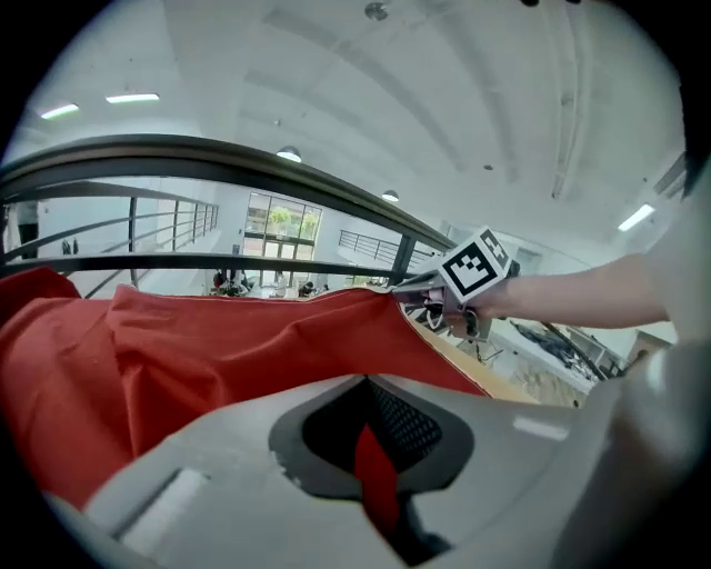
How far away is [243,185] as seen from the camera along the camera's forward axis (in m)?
0.260

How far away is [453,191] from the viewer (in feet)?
14.083

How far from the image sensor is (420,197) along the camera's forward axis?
510.6 centimetres

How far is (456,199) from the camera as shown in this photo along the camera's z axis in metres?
4.407

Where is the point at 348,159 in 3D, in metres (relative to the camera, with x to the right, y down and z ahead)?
(-0.424, -4.086, 4.414)

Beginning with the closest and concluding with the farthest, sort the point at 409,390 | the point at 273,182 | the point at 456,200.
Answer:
the point at 409,390 → the point at 273,182 → the point at 456,200

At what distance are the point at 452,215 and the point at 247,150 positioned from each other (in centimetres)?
593.9

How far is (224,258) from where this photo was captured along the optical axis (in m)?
0.323

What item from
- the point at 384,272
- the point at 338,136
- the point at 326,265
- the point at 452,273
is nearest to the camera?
the point at 452,273

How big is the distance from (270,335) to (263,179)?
305 millimetres

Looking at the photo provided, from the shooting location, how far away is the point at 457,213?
4656 millimetres

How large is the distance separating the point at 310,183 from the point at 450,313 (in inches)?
15.02

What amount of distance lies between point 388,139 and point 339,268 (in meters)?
4.677

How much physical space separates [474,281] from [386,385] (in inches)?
6.66

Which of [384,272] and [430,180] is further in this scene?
[430,180]

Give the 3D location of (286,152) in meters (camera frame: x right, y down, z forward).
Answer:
(-1.506, -2.751, 2.609)

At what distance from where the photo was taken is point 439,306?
0.265 meters

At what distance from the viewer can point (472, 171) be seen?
3454 mm

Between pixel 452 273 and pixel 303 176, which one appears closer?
pixel 452 273

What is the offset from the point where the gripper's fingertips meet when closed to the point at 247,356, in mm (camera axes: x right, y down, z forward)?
(-119, 10, 29)

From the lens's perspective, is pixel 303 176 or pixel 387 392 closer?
pixel 387 392

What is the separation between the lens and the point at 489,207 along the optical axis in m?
3.916

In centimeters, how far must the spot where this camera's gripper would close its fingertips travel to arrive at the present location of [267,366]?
10.4

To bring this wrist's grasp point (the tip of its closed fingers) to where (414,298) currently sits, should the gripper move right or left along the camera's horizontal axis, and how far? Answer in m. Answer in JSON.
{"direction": "right", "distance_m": 0.080}

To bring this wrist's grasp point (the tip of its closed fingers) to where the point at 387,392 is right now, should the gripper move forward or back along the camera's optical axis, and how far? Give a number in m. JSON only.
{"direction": "back", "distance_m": 0.024}

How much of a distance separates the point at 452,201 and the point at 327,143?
4092 millimetres

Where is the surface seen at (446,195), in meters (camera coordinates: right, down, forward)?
(2.628, -3.012, 4.518)
